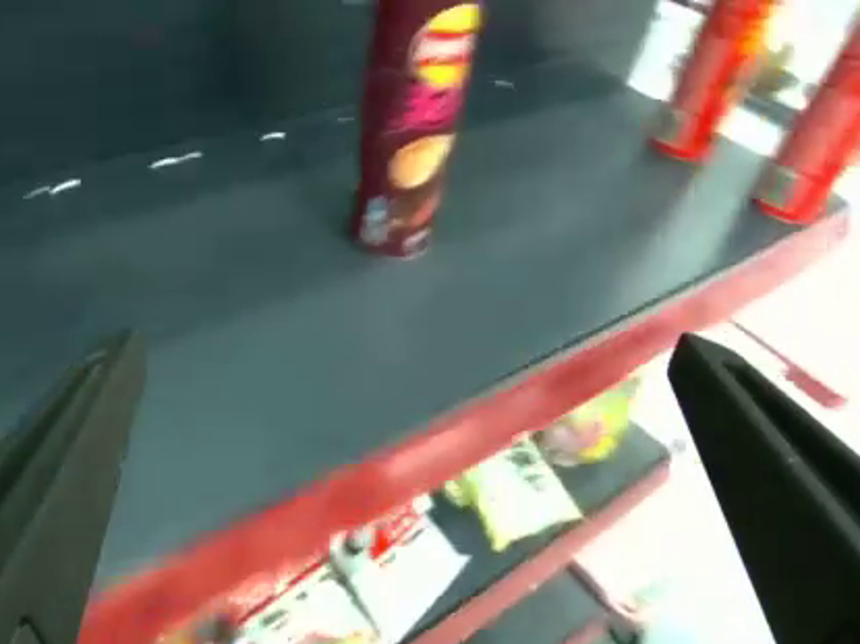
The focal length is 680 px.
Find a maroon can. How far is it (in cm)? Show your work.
Pixel: (411, 125)
Edges: (359, 116), (457, 131)
Size in pixels = √((457 − 359)² + (131 − 116)²) = 99 px
True size ≈ 6.8 cm
Depth = focal length × true size ÷ size in pixels = 680 × 6.8 ÷ 99 = 46.7 cm
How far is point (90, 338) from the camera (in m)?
0.44
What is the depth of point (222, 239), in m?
0.53
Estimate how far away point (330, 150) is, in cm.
63.3
